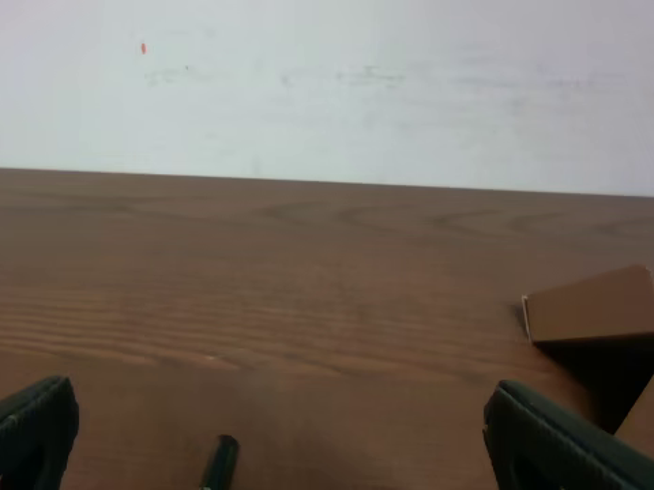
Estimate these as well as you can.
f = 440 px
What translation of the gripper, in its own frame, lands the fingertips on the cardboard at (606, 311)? In the gripper's frame, the offset from the fingertips to the cardboard at (606, 311) is 20.9 centimetres to the right, 8.8 centimetres down and 16.3 centimetres forward.
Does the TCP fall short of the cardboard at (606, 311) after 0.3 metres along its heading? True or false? False
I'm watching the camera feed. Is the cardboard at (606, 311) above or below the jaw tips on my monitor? In the photo, the cardboard at (606, 311) is above the jaw tips.
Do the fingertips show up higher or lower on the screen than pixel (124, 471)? The fingertips are higher in the frame.
